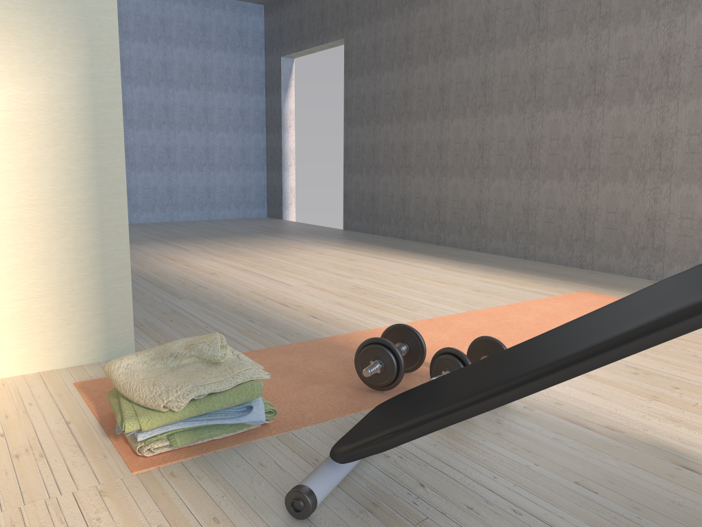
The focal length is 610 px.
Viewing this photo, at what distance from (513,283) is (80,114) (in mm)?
2667

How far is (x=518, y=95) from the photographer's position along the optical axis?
467 centimetres

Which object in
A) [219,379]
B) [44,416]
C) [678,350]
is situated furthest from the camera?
[678,350]

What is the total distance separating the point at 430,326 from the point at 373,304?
0.51 metres

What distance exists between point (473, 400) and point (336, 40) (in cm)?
614

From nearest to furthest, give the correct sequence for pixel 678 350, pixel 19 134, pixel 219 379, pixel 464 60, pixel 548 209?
pixel 219 379, pixel 19 134, pixel 678 350, pixel 548 209, pixel 464 60

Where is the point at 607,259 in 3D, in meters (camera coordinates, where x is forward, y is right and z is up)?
(4.17, 1.76, 0.03)

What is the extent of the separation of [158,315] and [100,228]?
0.83m

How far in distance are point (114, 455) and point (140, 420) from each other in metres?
0.15

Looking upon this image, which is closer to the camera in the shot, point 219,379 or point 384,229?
point 219,379

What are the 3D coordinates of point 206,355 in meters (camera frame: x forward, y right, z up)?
(1.71, -0.41, -0.26)

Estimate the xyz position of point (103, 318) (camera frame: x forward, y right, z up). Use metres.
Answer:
(2.22, -0.91, -0.20)

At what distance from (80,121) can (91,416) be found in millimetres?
1004

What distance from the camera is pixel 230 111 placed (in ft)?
25.8

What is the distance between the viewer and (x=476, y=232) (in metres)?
5.16

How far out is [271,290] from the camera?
11.6 ft

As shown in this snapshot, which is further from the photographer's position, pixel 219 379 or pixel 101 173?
pixel 101 173

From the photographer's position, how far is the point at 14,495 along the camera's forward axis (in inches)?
52.6

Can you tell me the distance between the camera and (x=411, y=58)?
5650 mm

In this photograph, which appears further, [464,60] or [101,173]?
[464,60]

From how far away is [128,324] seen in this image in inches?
89.7

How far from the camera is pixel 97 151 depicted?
2134mm

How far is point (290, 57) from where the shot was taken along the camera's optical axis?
25.3ft
